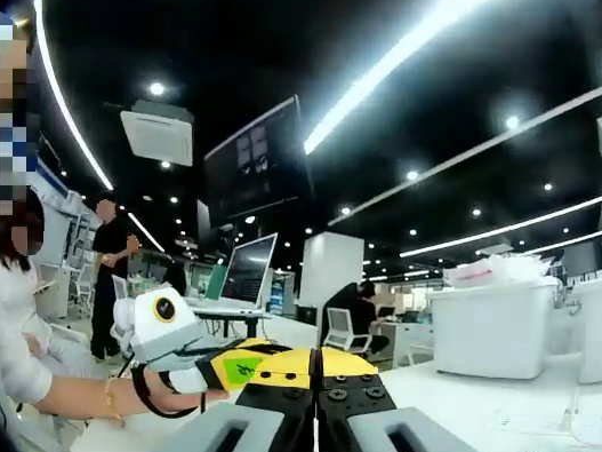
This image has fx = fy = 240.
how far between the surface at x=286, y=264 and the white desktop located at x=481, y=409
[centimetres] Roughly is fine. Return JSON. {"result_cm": 588}
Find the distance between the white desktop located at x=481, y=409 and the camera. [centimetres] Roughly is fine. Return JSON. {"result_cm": 27}
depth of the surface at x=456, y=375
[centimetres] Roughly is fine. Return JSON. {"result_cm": 52}
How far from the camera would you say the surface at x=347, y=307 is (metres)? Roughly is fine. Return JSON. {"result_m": 3.16}
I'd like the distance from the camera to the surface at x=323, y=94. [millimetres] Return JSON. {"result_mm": 2213}
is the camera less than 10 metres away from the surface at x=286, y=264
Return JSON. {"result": true}
